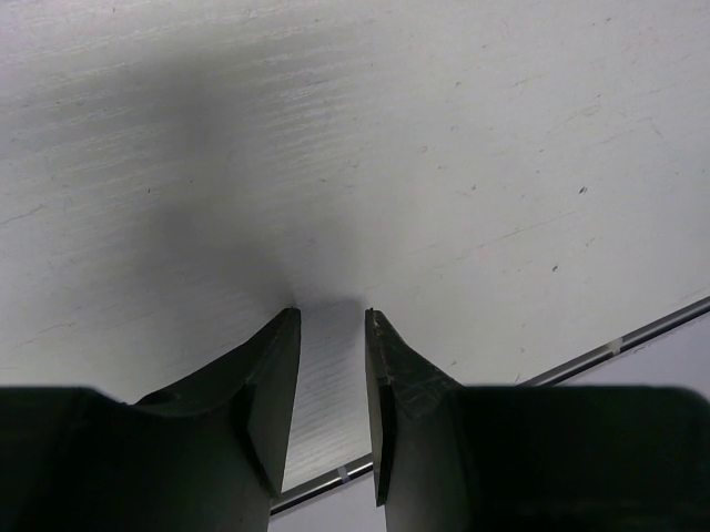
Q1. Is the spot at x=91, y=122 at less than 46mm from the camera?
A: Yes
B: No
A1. B

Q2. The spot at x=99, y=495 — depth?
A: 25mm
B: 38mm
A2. B

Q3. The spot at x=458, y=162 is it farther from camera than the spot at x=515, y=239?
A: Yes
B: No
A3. B

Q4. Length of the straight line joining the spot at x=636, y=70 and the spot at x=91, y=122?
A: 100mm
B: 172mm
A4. B

